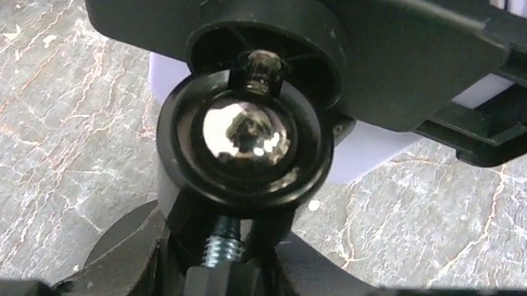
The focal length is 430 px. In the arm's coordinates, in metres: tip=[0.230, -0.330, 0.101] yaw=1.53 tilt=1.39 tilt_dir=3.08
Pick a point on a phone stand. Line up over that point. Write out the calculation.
Phone stand: pixel (243, 137)
Going straight down, the gripper lands at: (217, 206)
Error right in the picture: about -0.001 m
Error up in the picture: about -0.019 m (as if seen from straight overhead; perspective puts the point's pixel above the landing spot)
Picture right, in the arm's axes = (cos(yaw), sin(yaw)) = (cos(1.53), sin(1.53)) = (0.041, 0.999)
Picture up, in the arm's axes = (-sin(yaw), cos(yaw)) = (-0.999, 0.041)
Move = error right * picture right + error up * picture up = -0.001 * (0.041, 0.999) + (-0.019) * (-0.999, 0.041) = (0.019, -0.002) m
New position = tip + move = (0.230, -0.330) + (0.019, -0.002) = (0.249, -0.332) m
Distance to move = sqrt(0.019^2 + (-0.002)^2) = 0.019 m
Lined up to begin with (within 0.02 m)? 0.019 < 0.02, so yes
